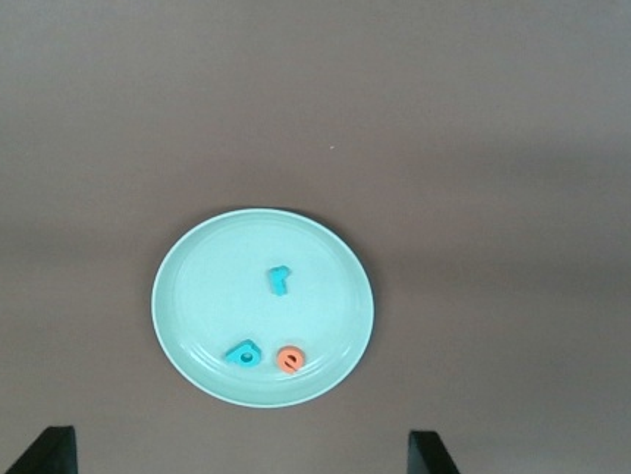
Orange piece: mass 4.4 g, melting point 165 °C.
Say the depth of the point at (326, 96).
464 millimeters

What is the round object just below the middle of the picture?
A light turquoise plate

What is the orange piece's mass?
4.4 g

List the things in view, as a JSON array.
["light turquoise plate", "small blue T-shaped piece", "small blue piece with a hole", "small round orange piece", "two black gripper fingers"]

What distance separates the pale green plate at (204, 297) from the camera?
524 millimeters

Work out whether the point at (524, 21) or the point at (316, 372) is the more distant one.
the point at (316, 372)

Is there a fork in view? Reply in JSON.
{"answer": false}

